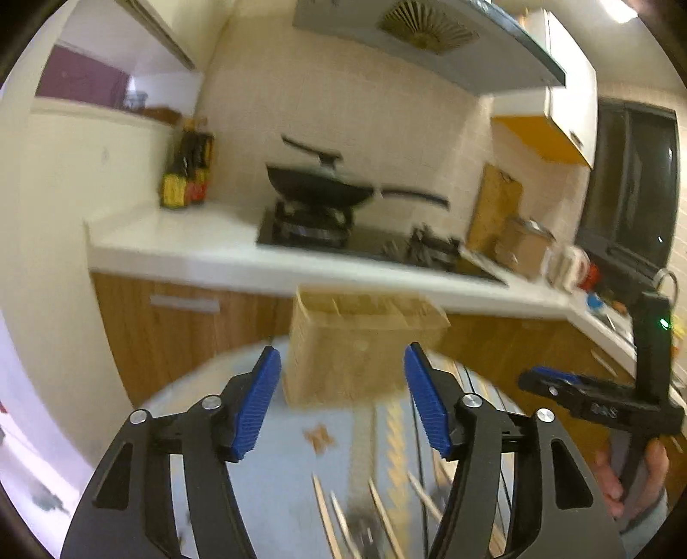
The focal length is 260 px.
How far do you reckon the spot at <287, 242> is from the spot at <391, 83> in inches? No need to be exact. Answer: approximately 33 in
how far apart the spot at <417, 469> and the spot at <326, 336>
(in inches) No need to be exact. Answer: approximately 8 in
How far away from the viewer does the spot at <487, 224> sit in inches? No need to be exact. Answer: approximately 46 in
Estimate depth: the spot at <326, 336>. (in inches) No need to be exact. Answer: approximately 10 in
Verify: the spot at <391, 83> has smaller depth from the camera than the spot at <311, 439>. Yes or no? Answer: no
